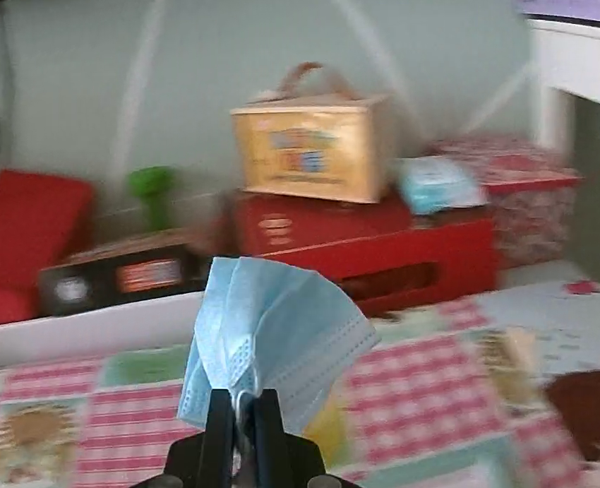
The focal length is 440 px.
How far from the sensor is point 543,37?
592 millimetres

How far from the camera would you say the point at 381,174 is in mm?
594

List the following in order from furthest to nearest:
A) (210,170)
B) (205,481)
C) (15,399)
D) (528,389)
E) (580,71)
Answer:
(210,170)
(580,71)
(15,399)
(528,389)
(205,481)

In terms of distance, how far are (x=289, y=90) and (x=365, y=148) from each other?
16.1 cm

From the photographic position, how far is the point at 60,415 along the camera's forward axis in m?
0.352

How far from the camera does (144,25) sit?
59.6 centimetres

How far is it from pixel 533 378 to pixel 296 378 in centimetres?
32.5

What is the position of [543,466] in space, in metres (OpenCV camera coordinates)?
(0.197, 0.163, 0.266)

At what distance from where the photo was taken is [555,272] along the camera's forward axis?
596mm

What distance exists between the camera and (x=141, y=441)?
1.078 ft

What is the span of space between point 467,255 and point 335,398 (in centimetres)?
28.6

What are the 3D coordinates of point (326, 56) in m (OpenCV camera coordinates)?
(0.050, -0.304, 0.660)

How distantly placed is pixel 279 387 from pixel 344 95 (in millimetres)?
517

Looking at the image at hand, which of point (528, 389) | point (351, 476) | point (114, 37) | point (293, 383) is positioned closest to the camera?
point (293, 383)

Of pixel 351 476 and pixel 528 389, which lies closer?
pixel 351 476

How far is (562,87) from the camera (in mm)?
584

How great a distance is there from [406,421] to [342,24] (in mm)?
586

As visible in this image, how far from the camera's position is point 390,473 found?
0.280 metres

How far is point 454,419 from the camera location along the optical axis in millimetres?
322

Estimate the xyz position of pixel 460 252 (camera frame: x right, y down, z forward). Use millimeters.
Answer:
(209, 7, 537)

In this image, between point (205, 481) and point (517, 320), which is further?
point (517, 320)

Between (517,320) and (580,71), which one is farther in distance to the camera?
(580,71)

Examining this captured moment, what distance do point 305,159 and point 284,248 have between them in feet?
0.474
